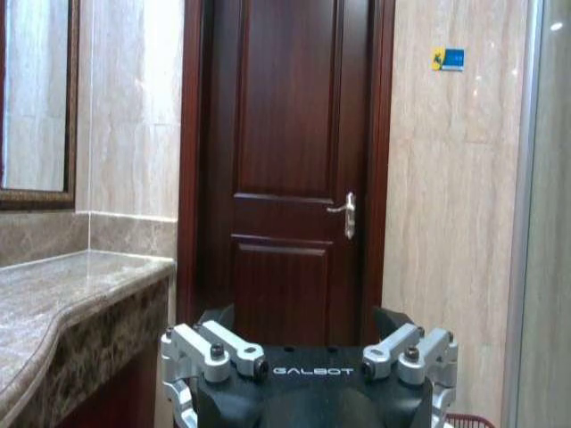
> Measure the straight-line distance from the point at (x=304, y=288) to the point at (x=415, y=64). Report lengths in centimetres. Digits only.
84.0
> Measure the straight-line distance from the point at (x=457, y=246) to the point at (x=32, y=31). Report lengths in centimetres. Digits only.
187.2
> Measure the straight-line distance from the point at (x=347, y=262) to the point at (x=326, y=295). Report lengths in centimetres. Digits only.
14.5
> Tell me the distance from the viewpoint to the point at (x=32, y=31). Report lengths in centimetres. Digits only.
119.7
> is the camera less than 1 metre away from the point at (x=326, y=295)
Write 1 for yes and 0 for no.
0
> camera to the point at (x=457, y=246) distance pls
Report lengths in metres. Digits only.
1.174
